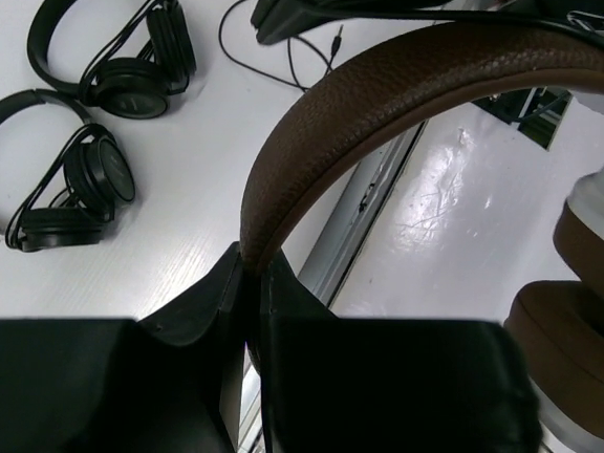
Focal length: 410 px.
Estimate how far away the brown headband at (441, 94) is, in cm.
9.9
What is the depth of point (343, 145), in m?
0.095
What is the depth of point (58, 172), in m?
0.378
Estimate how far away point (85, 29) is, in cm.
42.4
